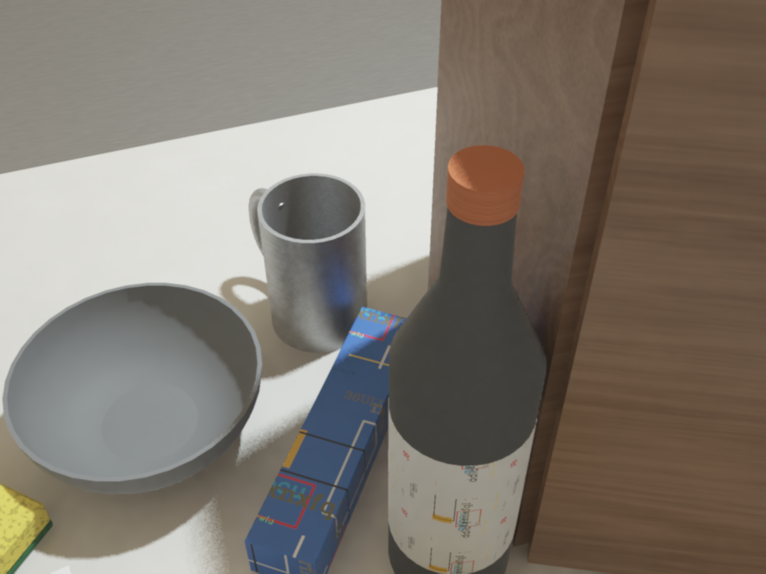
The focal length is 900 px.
Q1. closer to camera: the box at (x=328, y=457) or the point at (x=428, y=181)?
A1. The box at (x=328, y=457)

Q2. How far is the bowl at (x=134, y=387) from where the picture was taken?
A2. 65.4 cm

Q3. Find the depth of the mug at (x=312, y=270).
A3. 62.1 cm

Q4. Is the bottle at (x=464, y=386) nearer to the camera than the point at (x=52, y=416), or the other way round?
A4. The bottle at (x=464, y=386)

